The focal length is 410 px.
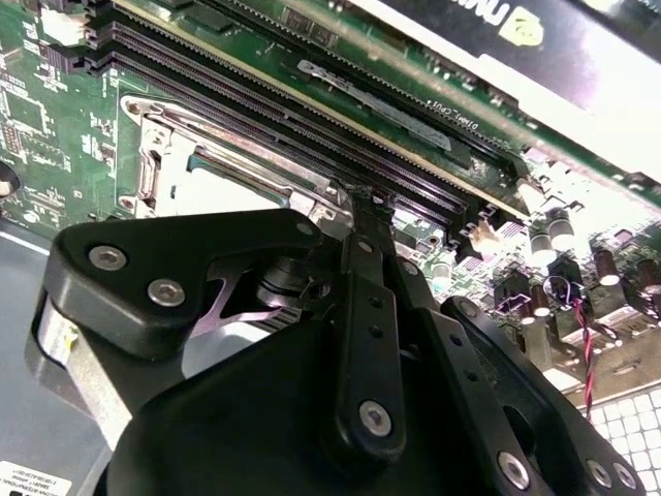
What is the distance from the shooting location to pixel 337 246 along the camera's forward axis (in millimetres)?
119

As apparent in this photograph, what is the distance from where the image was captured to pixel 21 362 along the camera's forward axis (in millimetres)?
193

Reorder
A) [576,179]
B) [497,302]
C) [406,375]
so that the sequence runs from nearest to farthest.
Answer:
1. [406,375]
2. [576,179]
3. [497,302]

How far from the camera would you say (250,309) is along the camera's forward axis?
0.353 ft

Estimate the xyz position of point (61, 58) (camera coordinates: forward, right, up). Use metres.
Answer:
(0.121, -0.080, 0.056)

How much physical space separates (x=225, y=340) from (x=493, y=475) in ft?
0.662

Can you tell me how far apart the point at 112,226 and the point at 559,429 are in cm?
9.9

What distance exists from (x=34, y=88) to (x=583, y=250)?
219 millimetres

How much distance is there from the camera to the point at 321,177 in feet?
0.504

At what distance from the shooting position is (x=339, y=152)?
0.148 m

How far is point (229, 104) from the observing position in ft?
0.457

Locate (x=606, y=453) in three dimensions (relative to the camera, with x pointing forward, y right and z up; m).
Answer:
(0.082, 0.056, -0.042)

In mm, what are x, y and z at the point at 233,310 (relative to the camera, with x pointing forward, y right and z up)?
(105, -24, -17)

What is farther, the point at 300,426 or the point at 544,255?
the point at 544,255

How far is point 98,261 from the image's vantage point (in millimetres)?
71

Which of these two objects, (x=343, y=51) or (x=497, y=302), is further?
(x=497, y=302)

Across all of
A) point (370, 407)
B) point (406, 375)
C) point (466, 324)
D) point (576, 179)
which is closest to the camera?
point (370, 407)

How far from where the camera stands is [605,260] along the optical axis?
5.89 inches

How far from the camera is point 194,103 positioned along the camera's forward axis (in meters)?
0.142

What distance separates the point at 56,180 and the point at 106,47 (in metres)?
0.092

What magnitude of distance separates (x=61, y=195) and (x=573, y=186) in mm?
222

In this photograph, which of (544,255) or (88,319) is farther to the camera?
(544,255)

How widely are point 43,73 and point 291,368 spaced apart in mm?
151
